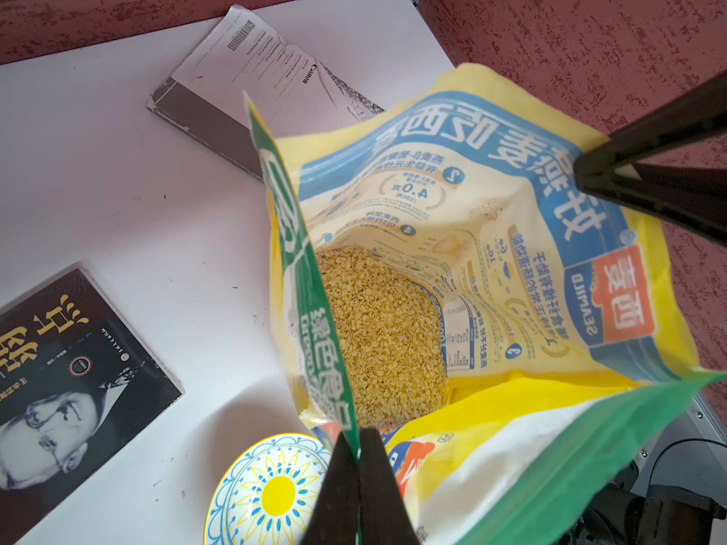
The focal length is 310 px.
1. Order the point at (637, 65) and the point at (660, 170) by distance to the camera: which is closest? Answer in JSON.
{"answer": "point at (660, 170)"}
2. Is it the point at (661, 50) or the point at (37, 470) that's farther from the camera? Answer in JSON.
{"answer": "point at (661, 50)"}
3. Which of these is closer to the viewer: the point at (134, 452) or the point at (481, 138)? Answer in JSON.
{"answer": "point at (481, 138)"}
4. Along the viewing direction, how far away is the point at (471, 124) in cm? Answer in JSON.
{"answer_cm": 14}
